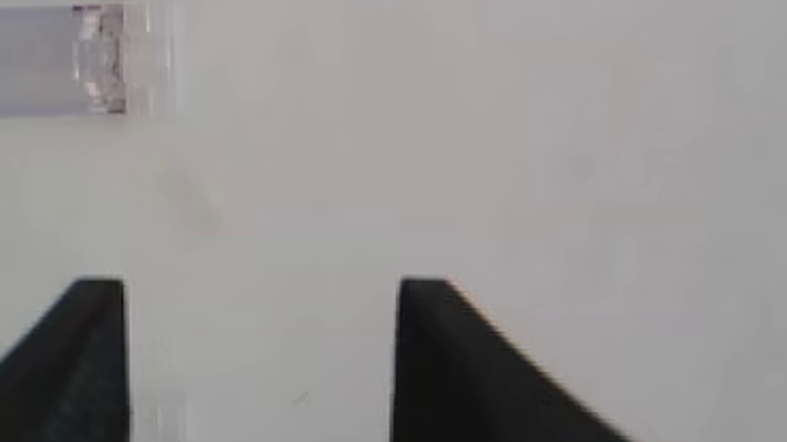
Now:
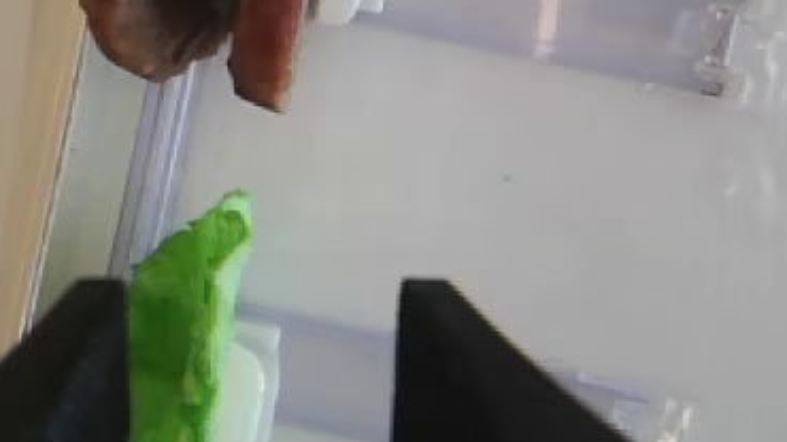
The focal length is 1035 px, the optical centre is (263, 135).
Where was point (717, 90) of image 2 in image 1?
[122, 107]
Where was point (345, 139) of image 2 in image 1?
out of view
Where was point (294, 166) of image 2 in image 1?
out of view
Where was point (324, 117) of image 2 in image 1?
out of view
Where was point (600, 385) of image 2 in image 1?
hidden
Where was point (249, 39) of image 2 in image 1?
out of view
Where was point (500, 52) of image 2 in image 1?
out of view
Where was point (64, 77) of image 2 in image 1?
out of view
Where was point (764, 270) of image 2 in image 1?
[215, 257]
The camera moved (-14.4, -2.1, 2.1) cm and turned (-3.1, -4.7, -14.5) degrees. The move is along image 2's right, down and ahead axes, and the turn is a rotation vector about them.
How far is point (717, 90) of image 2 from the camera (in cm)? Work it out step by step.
Same point in image 1: (122, 107)
Lens distortion: small
Corrected for the turn = (122, 107) rotated by (3.1, 4.7, 14.5) degrees = (225, 28)
Disparity in x = 225 − 717 = -492 px
Pixels from centre = 225 − 263 = -38 px
Depth = (focal length × move right − pixels from centre × move ahead) / disparity = (1035 × (-14.4) − (-38) × 2.1) / (-492) = (-14904 − (-79.8)) / (-492) = -14824.2 / (-492) = 30.1 cm
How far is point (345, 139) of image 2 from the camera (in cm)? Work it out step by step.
Same point in image 1: out of view, so can't triangulate
Depth ≈ 31.4 cm
